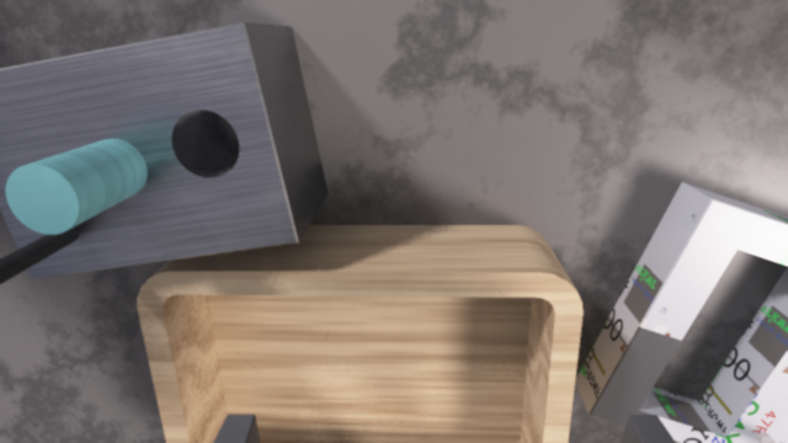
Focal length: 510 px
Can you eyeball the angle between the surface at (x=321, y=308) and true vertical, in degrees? 90
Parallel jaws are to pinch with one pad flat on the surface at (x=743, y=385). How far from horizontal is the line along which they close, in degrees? 0
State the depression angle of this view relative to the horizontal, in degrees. 70
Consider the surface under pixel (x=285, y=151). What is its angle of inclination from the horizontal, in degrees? 90
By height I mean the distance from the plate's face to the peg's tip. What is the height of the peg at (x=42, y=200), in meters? 0.029
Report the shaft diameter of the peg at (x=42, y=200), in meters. 0.016
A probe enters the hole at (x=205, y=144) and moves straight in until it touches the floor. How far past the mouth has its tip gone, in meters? 0.029
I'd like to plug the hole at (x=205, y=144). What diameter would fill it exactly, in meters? 0.018
